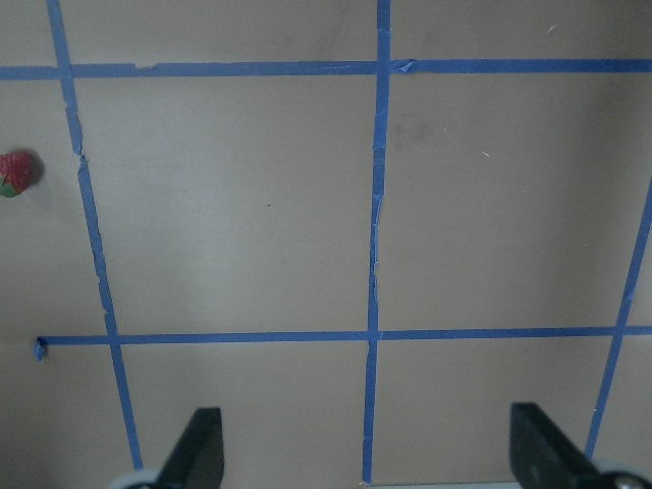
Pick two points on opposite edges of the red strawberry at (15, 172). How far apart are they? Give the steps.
Physical size ~ 3.4 cm
Edge pixels: (15, 152), (15, 195)
Size in pixels = 195 - 152 = 43 px
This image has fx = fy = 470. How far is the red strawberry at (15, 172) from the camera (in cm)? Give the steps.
Distance from the camera = focal length * physical size / size in pixels = 470 * 3.4 / 43 = 37.2 cm
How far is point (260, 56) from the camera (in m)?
0.359
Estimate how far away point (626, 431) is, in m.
0.498
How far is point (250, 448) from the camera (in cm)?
49.6
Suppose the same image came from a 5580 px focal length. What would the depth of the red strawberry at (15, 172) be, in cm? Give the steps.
Distance from the camera = focal length * physical size / size in pixels = 5580 * 3.4 / 43 = 441.2 cm
